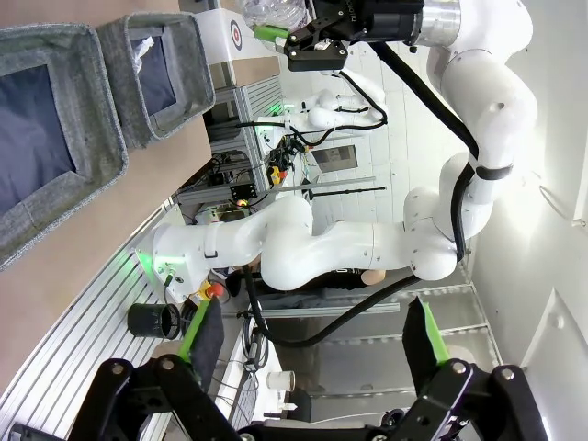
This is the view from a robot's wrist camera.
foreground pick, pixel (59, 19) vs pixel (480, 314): pixel (59, 19)
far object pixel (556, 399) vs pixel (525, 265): pixel (525, 265)
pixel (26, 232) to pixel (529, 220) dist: 2.9 m
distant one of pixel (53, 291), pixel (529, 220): pixel (529, 220)
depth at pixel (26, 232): 0.3 m
